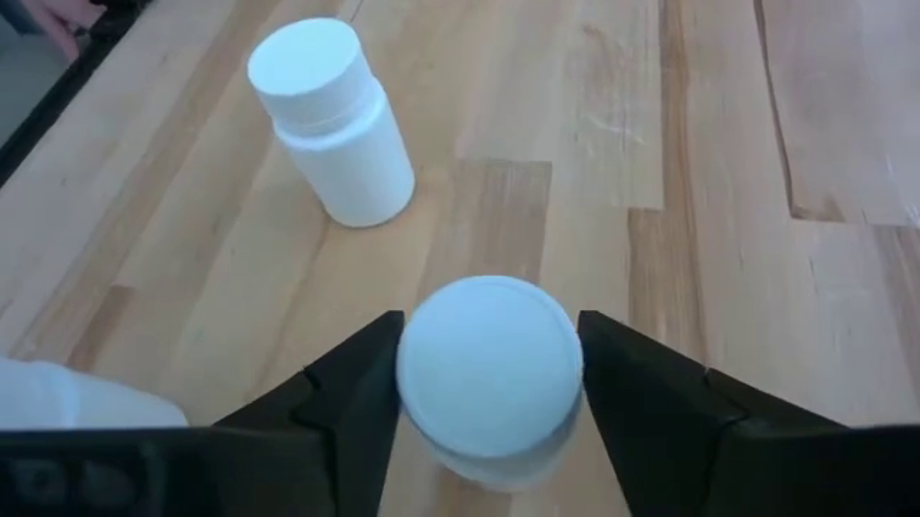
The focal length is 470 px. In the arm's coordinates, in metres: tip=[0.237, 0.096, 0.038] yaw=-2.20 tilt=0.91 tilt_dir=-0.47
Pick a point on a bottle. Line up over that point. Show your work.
Bottle: pixel (489, 365)
Where the gripper would land: (501, 335)
Offset right in the image ≈ -0.001 m
Offset up in the image ≈ -0.012 m
Image right, in the arm's axes = (cos(yaw), sin(yaw)) = (cos(-2.20), sin(-2.20)) = (-0.589, -0.808)
Image up, in the arm's axes = (-sin(yaw), cos(yaw)) = (0.808, -0.589)
Move = offset right × image right + offset up × image up = -0.001 × (-0.589, -0.808) + (-0.012) × (0.808, -0.589) = (-0.009, 0.008) m
Goal = tip + move = (0.237, 0.096) + (-0.009, 0.008) = (0.228, 0.104) m
Length of the move = √((-0.009)² + 0.008²) = 0.012 m
Lined up before moving (within 0.02 m)? 0.012 < 0.02, so yes
